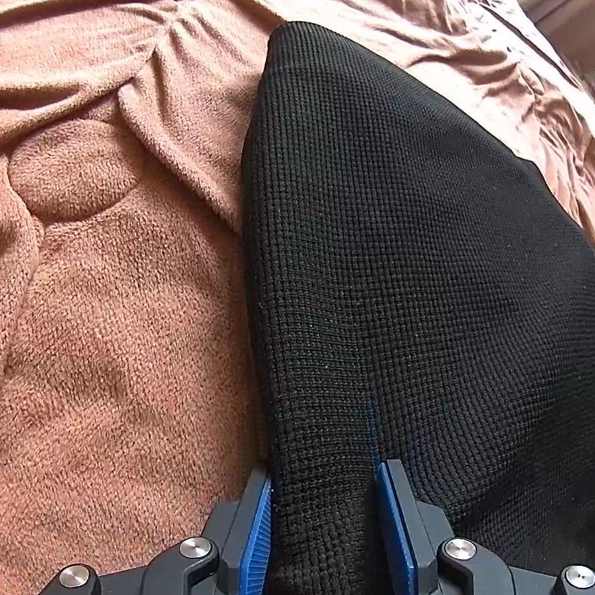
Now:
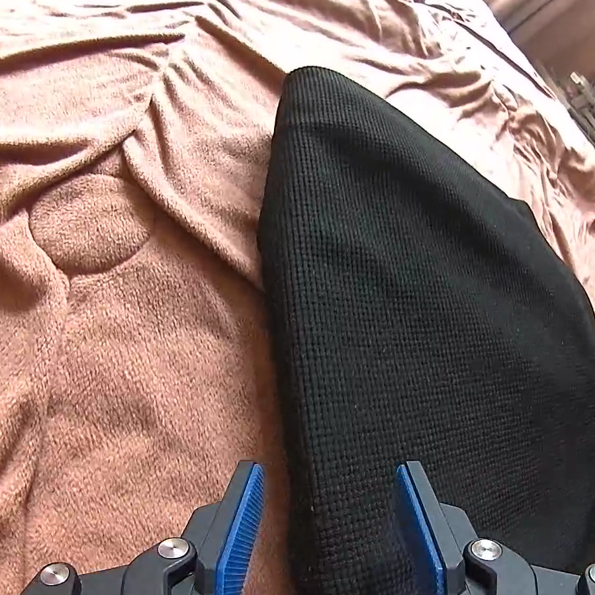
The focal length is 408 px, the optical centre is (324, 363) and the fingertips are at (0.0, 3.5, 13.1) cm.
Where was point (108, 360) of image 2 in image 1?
[77, 316]
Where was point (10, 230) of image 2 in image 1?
out of view
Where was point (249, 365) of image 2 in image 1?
[240, 329]
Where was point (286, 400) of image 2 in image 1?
[261, 371]
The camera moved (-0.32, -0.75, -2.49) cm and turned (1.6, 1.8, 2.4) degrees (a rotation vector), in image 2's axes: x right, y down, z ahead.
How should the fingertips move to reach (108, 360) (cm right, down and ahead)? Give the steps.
Same point in image 1: (77, 316)
Lens distortion: too large to triangulate
Estimated depth ≈ 13.6 cm
Right of the camera ≈ -8.0 cm
Down from the camera ≈ -0.1 cm
Offset = (right, down, depth) - fingertips = (-8.0, -0.1, 13.6) - (0.0, 3.5, 13.1) = (-8.0, -3.6, 0.5) cm
If I closed now, would that point be between the fingertips? no
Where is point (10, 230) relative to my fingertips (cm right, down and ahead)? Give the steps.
Same point in image 1: out of view, so can't triangulate
Estimated depth ≈ 11.9 cm
Right of the camera ≈ -12.4 cm
Down from the camera ≈ -5.3 cm
Offset = (right, down, depth) - fingertips = (-12.4, -5.3, 11.9) - (0.0, 3.5, 13.1) = (-12.4, -8.8, -1.2) cm
If I closed now, would that point be between the fingertips? no
